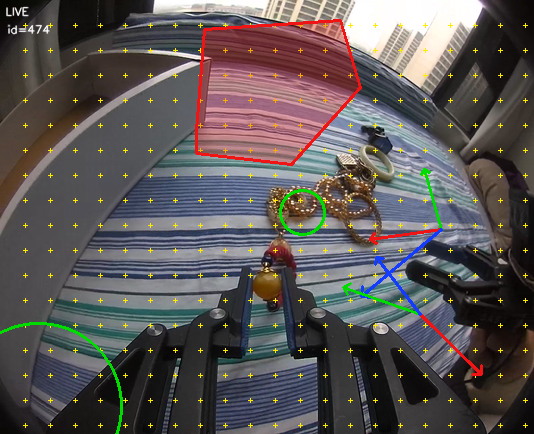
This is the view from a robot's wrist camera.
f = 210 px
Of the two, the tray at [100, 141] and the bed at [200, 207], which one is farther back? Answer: bed
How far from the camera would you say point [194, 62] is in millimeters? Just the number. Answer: 170
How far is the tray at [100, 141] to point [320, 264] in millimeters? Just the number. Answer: 230
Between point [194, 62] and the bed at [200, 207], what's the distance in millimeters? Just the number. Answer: 166
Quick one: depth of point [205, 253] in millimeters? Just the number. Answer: 178
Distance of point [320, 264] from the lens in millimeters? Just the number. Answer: 201
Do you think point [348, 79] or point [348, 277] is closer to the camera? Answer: point [348, 277]
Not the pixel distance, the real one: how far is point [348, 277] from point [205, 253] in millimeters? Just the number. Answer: 147
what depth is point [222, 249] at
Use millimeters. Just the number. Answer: 183
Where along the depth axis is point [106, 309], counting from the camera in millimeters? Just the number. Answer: 127
